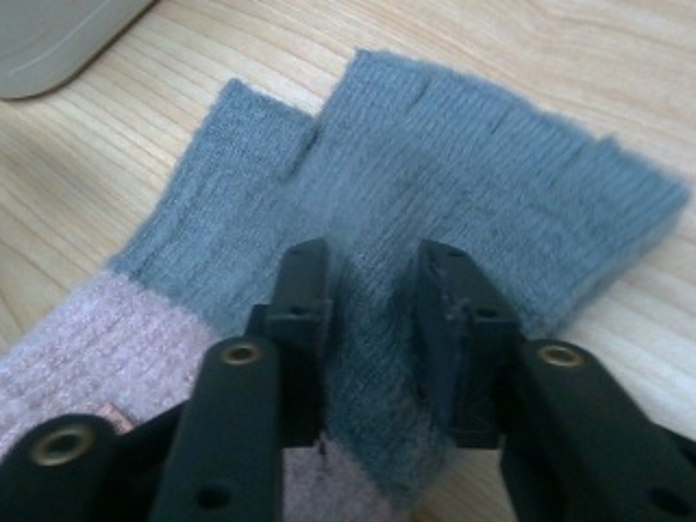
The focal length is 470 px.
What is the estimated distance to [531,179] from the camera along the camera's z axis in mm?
103

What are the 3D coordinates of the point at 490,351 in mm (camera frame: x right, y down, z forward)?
(21, 13, 71)

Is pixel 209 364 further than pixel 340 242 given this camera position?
No

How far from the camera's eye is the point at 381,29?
0.170 meters

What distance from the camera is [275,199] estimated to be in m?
0.107

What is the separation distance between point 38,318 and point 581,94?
0.181 m

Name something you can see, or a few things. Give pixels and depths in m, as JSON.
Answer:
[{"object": "top glove", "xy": [475, 183], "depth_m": 0.104}]

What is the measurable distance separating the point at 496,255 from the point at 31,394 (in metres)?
0.100

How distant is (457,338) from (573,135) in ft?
0.208

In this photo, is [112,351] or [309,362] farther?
[112,351]

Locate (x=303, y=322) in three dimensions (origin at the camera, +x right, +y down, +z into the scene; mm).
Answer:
(-7, 9, 70)

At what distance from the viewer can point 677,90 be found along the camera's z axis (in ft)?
0.481

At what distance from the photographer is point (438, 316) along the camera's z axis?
79mm

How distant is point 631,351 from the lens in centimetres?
11.8

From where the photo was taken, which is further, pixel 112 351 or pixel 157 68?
pixel 157 68

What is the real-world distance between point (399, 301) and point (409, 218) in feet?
0.059

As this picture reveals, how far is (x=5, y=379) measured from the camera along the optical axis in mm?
96

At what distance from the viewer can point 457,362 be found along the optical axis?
0.071 m
